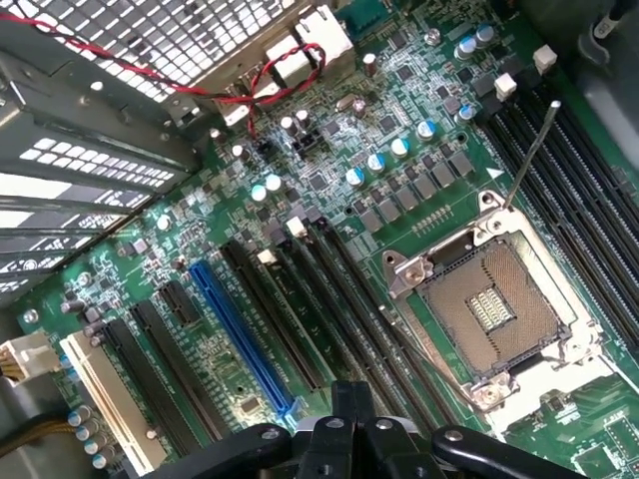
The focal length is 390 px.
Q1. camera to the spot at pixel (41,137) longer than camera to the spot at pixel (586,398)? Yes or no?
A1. no

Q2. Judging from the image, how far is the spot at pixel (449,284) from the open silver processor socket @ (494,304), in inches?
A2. 1.0 inches

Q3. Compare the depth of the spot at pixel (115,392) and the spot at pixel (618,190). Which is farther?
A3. the spot at pixel (115,392)

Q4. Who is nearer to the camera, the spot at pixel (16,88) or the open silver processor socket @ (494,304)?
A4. the spot at pixel (16,88)

